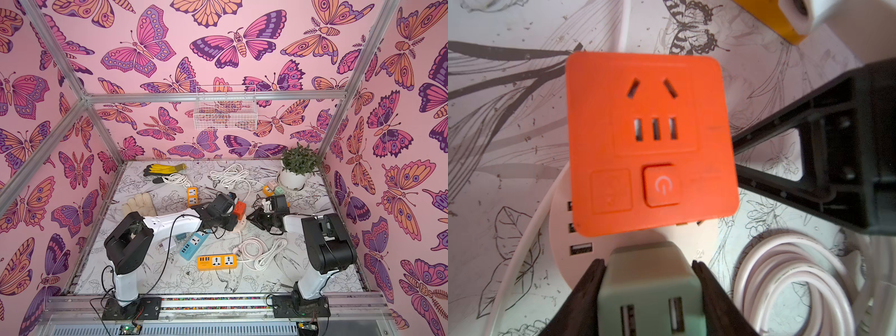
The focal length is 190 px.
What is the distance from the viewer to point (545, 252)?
12.2 cm

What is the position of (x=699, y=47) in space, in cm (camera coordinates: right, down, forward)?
(2.4, -10.5, 17.8)

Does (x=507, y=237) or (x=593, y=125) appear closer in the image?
(x=593, y=125)

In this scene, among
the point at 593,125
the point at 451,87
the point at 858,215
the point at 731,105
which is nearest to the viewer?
the point at 593,125

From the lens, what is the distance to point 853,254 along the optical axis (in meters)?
0.206

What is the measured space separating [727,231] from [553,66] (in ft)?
0.616

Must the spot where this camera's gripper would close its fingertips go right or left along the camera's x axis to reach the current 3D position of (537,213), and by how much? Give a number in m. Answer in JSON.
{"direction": "left", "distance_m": 0.083}

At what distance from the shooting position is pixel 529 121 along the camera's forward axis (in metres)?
0.125

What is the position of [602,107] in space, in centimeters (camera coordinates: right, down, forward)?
(-2.6, -2.1, 6.6)

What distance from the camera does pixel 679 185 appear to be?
0.230 feet

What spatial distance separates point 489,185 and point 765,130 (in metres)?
0.183

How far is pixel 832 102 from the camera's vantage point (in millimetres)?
101

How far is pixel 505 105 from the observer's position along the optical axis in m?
0.121

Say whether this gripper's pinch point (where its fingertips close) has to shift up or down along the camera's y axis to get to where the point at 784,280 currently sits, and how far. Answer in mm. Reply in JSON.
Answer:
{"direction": "down", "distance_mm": 38}

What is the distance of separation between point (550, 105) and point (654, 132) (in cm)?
10.8

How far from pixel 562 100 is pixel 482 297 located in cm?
13.4

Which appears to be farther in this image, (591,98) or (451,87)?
(451,87)

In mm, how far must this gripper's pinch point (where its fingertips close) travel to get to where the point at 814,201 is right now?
87

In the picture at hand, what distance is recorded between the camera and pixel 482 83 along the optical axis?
0.386ft

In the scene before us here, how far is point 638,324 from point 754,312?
0.138m

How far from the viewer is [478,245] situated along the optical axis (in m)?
0.109

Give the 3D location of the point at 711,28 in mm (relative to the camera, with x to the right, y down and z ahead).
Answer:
(37, -126, 185)

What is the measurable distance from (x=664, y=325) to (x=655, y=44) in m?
0.182

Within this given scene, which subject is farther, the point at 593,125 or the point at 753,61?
the point at 753,61

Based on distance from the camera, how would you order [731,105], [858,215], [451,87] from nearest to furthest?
1. [858,215]
2. [451,87]
3. [731,105]

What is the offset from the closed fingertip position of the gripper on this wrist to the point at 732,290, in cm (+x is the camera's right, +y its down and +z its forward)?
(6.0, 4.6, 6.9)

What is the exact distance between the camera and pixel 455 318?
102 mm
